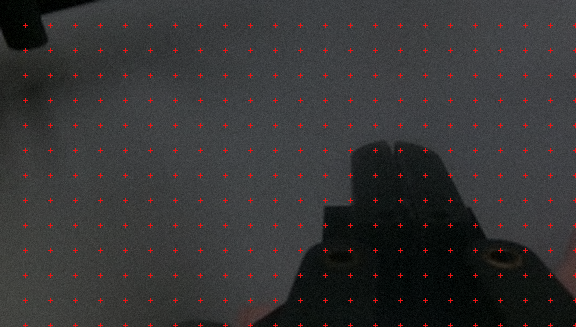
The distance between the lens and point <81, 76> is 359 mm.
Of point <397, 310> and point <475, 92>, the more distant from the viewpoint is point <475, 92>.
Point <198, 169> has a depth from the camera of 254 mm.
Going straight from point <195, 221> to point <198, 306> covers 45 mm.
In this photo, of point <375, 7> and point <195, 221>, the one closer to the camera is point <195, 221>.
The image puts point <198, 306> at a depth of 192 mm.
